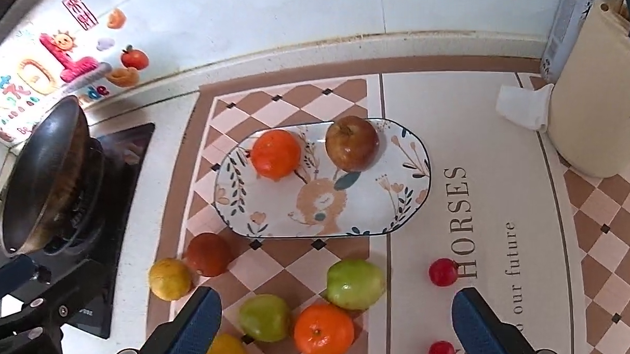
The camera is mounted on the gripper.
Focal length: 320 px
The green apple @ (356, 285) — how wide is it in reality? Roughly is fine.
Answer:
60 mm
What depth does the camera see the floral plate @ (321, 200) at? Roughly is fine.
Answer:
401 mm
How far from the floral plate @ (321, 200) is the green apple @ (356, 285)? Roughly is fine.
Answer:
128 mm
How far into the scene is the orange @ (324, 329), counting from the camera? Roughly is fine.
Answer:
306 mm
